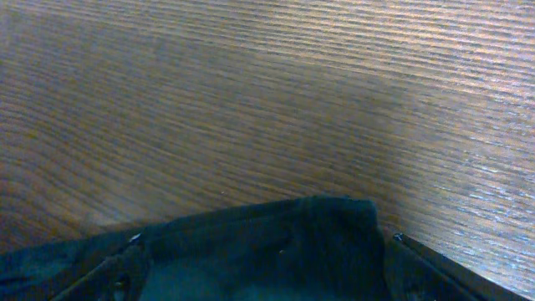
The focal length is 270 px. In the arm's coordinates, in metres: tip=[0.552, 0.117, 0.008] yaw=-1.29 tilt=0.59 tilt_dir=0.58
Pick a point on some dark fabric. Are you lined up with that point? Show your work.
Dark fabric: at (287, 250)
Going straight down, the gripper lands at: (270, 242)
Gap right in the picture ~ 0.006 m
Gap up in the picture ~ -0.003 m
Picture right, in the arm's axes = (cos(yaw), sin(yaw)) = (cos(-1.29), sin(-1.29)) = (0.277, -0.961)
Picture up, in the arm's axes = (-sin(yaw), cos(yaw)) = (0.961, 0.277)
Move = gap right * picture right + gap up * picture up = 0.006 * (0.277, -0.961) + (-0.003) * (0.961, 0.277) = (-0.001, -0.007) m
Goal = tip + move = (0.552, 0.117) + (-0.001, -0.007) = (0.551, 0.110) m
Length of the move = sqrt((-0.001)**2 + (-0.007)**2) = 0.007 m
Lined up (within 0.02 m)? 0.007 < 0.02, so yes
